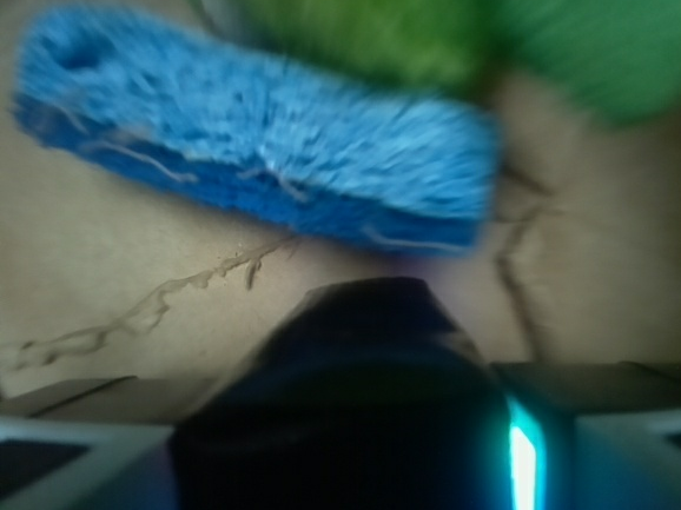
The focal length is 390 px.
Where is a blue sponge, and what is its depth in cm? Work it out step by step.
Pixel: (263, 134)
Edge pixels: (231, 207), (274, 57)
Size in the image = √((274 - 231)² + (207 - 57)²) = 156 px
True size ≈ 2.0 cm
Distance = focal length · true size / size in the image = 390 · 2.0 / 156 = 5.0 cm
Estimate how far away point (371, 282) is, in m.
0.078
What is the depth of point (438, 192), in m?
0.047
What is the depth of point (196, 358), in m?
0.076
